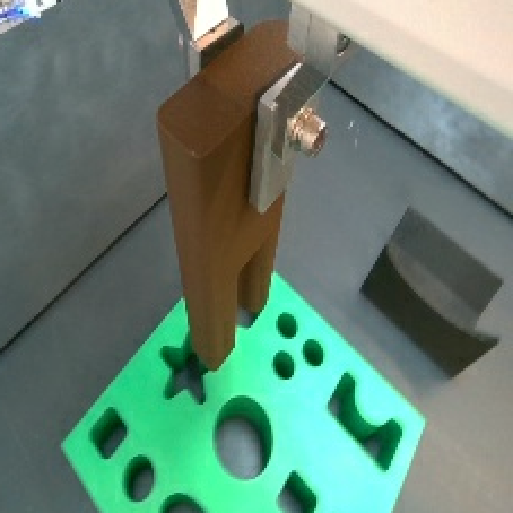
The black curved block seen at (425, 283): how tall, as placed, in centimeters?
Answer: 6.5
